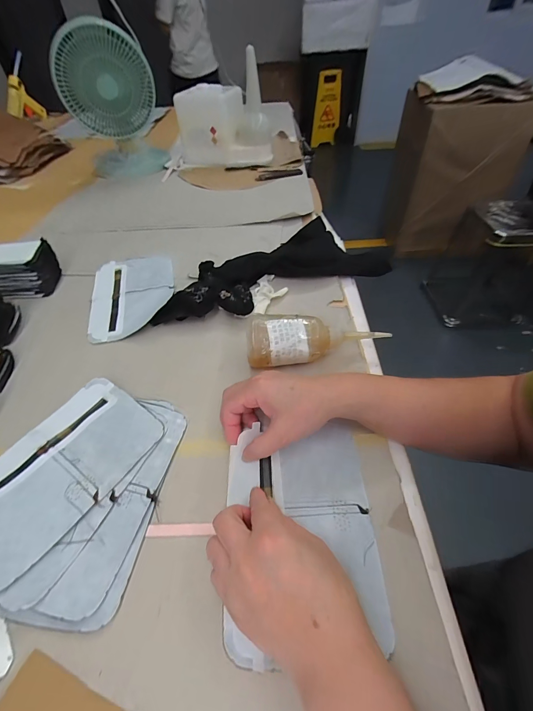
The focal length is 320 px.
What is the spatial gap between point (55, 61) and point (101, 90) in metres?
0.089

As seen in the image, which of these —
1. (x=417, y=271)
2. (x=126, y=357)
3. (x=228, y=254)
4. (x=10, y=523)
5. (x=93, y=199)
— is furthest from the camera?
(x=417, y=271)

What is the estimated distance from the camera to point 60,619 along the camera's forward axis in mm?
252

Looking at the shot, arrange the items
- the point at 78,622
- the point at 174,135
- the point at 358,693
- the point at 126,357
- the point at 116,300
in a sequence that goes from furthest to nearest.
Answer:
the point at 174,135, the point at 116,300, the point at 126,357, the point at 78,622, the point at 358,693

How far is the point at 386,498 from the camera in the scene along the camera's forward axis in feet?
0.977

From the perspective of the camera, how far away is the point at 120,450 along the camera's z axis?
33.9 cm

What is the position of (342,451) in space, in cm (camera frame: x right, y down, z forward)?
(7.8, 9.9, 32.7)

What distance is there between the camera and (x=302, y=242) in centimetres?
53.3

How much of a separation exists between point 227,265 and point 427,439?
0.381 meters

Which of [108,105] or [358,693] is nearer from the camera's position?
[358,693]

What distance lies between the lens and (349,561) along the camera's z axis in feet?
0.884

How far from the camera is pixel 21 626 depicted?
0.838ft

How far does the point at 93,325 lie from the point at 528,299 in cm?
220.9

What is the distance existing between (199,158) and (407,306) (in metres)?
1.241

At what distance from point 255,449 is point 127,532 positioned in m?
0.137

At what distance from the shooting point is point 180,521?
30.1 cm

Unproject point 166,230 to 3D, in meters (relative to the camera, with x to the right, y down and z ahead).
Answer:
(-0.201, -0.251, 0.638)

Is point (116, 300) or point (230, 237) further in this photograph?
point (230, 237)

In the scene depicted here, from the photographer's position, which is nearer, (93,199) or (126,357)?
(126,357)

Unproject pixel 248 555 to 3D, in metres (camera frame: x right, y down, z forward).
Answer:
(-0.013, 0.145, 0.230)

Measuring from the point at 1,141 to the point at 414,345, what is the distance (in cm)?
166.4

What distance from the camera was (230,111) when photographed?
2.554 ft

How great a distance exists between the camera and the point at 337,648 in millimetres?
184
